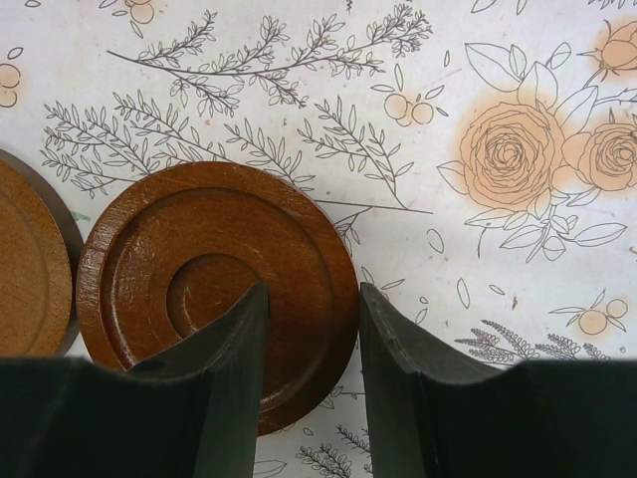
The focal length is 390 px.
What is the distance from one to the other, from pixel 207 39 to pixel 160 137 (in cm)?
4.1

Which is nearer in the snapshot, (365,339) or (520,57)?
(365,339)

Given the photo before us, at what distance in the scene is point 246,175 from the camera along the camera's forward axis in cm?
14.0

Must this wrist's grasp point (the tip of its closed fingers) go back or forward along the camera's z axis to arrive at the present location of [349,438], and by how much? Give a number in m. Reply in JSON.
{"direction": "forward", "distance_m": 0.020}

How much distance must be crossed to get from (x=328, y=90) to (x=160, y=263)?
9.2 centimetres

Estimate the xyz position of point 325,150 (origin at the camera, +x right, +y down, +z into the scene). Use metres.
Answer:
(0.003, -0.036, 0.152)

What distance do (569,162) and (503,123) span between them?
3.1 cm

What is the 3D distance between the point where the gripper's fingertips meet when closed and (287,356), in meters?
0.027

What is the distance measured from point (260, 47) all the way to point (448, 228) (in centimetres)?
10.1

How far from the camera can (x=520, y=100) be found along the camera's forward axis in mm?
148

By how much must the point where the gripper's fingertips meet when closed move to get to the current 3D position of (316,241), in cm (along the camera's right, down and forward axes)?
(0.0, -2.0, -0.6)

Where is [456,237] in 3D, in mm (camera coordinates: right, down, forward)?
(55, -2, 156)

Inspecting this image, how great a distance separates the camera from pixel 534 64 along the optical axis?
146 millimetres

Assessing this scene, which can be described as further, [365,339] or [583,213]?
[583,213]

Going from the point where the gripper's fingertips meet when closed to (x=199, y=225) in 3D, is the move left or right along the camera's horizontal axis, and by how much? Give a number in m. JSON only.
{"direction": "left", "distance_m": 0.043}

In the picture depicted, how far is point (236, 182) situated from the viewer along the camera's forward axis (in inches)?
5.53

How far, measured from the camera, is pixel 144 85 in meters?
0.149

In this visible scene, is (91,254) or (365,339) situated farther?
(91,254)

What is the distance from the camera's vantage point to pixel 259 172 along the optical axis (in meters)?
0.140

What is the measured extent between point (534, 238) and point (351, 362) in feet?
0.294

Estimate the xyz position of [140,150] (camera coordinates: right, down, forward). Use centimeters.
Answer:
(-7.0, -3.6, 15.3)

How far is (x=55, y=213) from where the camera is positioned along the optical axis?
0.148 meters

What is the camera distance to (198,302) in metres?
0.154

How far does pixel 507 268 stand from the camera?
157mm

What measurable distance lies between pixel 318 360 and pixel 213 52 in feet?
0.407
